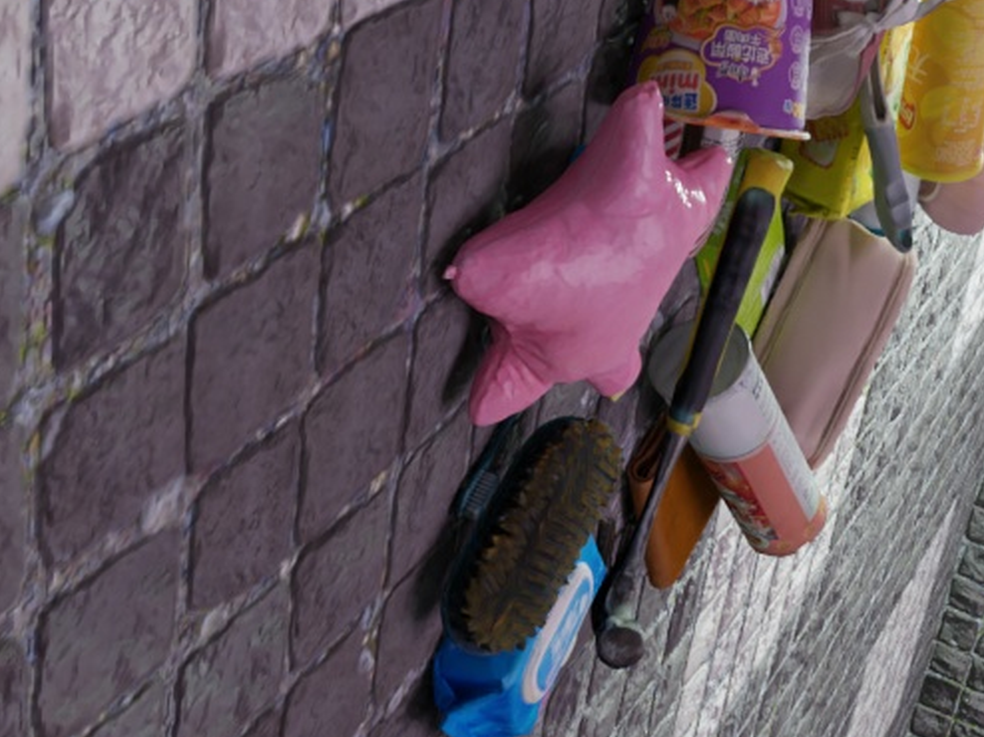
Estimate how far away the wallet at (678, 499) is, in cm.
133.0
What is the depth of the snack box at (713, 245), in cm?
130.8
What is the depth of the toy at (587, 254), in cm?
91.8
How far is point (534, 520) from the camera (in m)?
0.979
